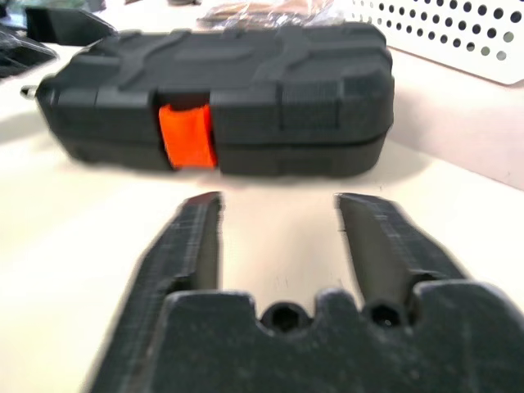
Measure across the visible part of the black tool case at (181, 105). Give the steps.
Actual span ≈ 20.9 cm
Edges: (42, 111), (392, 97)
Span in pixels = sqrt((392 - 42)^2 + (111 - 97)^2) = 350 px
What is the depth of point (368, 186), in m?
0.187
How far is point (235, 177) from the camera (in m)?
0.202
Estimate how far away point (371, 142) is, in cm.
17.2
